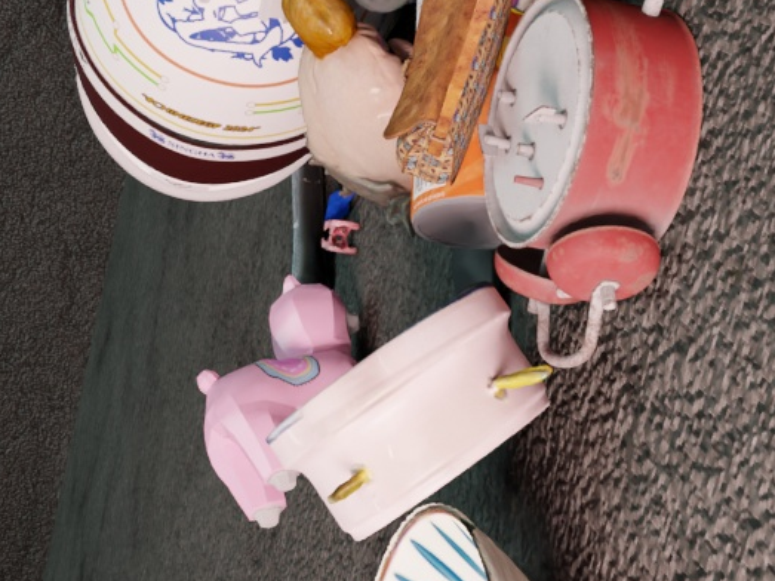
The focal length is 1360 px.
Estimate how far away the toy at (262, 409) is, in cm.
85.5
